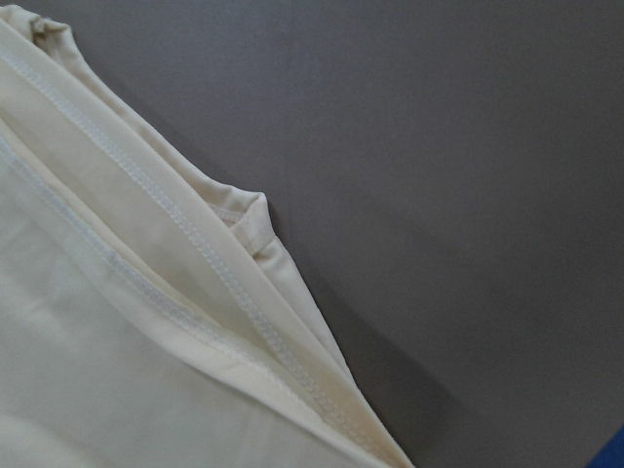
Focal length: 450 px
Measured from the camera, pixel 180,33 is 22.7 centimetres away.
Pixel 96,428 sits 21.4 centimetres from the camera.
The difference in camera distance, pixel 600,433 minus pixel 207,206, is -4.1 centimetres.
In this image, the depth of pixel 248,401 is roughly 20.2 centimetres.
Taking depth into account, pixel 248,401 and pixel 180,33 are 18.1 centimetres apart.
